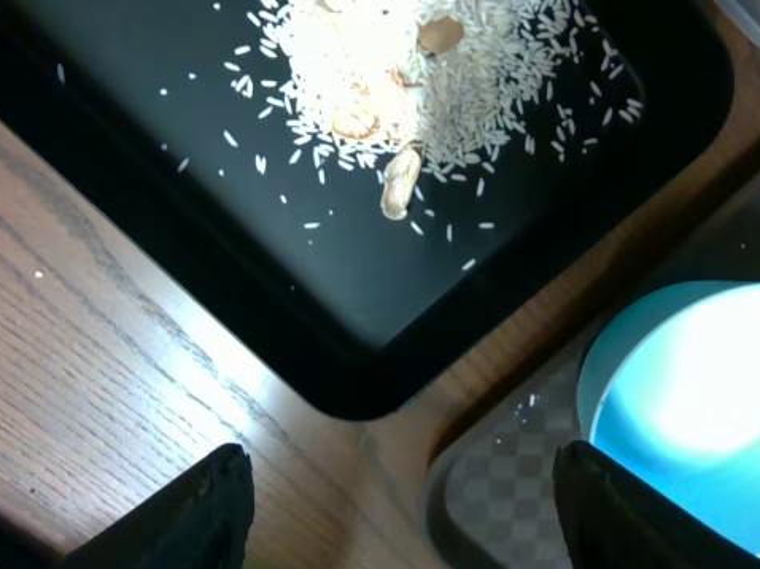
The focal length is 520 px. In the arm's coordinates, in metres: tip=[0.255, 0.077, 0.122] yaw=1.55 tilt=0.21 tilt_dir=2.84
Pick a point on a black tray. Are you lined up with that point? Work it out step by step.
Black tray: pixel (358, 310)
Going straight down, the gripper lands at: (379, 289)
Error right in the picture ~ -0.009 m
Error up in the picture ~ -0.009 m
Picture right, in the arm's axes = (cos(yaw), sin(yaw)) = (cos(1.55), sin(1.55)) = (0.021, 1.000)
Picture up, in the arm's axes = (-sin(yaw), cos(yaw)) = (-1.000, 0.021)
Move = error right * picture right + error up * picture up = -0.009 * (0.021, 1.000) + (-0.009) * (-1.000, 0.021) = (0.009, -0.009) m
Goal = tip + move = (0.255, 0.077) + (0.009, -0.009) = (0.264, 0.068) m
Distance to move = sqrt(0.009**2 + (-0.009)**2) = 0.013 m
Lined up (within 0.02 m)? 0.013 < 0.02, so yes
